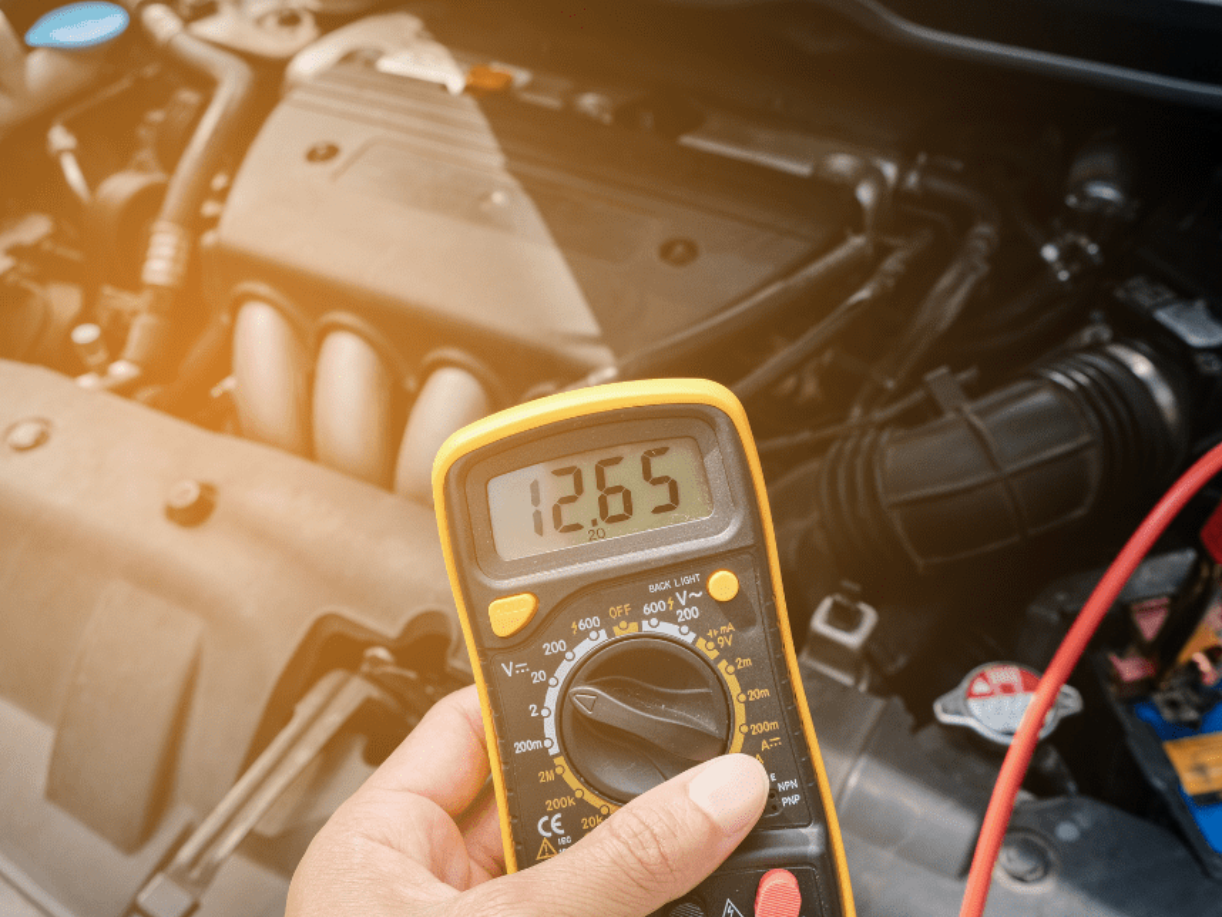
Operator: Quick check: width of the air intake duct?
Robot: A grasp on the air intake duct requires a jaw opening of about 3.3 in.
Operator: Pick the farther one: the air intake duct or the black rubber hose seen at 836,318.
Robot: Of the air intake duct and the black rubber hose seen at 836,318, the more remote from the camera is the black rubber hose.
